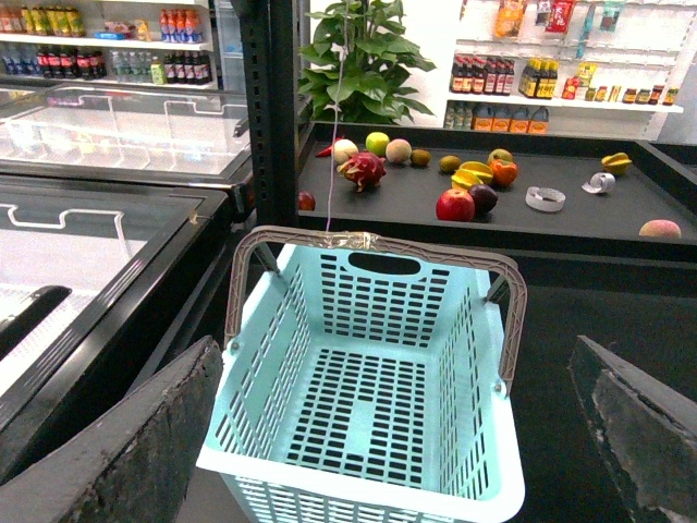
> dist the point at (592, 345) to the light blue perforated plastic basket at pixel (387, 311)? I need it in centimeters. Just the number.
64.2
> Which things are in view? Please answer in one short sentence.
A plastic basket, assorted fruit on a dark counter, a leafy plant, shelves of bottles, hanging packets and glass-topped display units are in view.
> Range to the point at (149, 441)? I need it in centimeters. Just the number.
7.2
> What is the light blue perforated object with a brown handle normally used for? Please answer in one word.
Carrying
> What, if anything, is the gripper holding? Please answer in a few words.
Nothing
